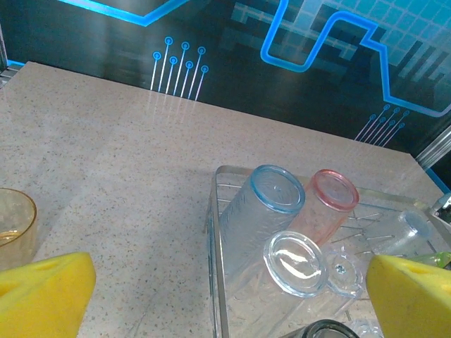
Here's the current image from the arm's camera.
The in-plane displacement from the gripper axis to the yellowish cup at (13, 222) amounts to 10.0 inches to the left and 5.1 inches down.
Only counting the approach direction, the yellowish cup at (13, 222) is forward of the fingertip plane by 7.2 inches.
